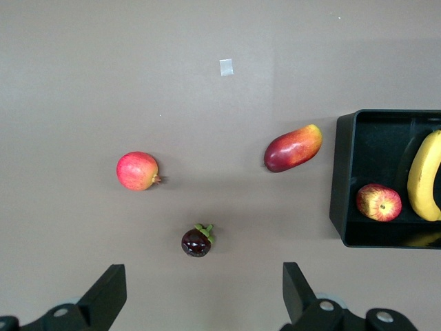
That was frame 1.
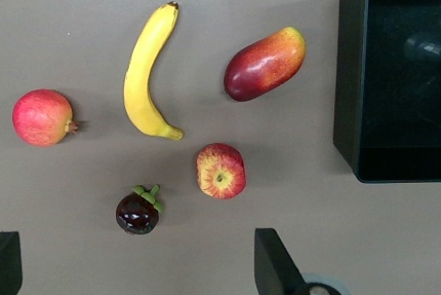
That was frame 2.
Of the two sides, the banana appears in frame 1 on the right.
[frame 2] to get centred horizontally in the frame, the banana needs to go right.
